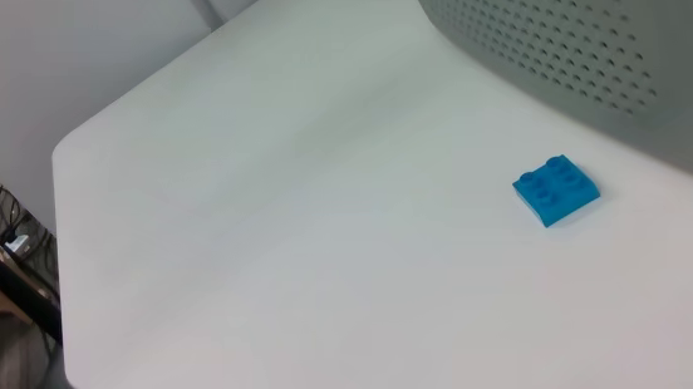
[request] How wide does the hand have to open to take the blue block in metres?
[reply] 0.030 m
[request] So how far away from us is the blue block in this picture in metres?
[reply] 0.385 m
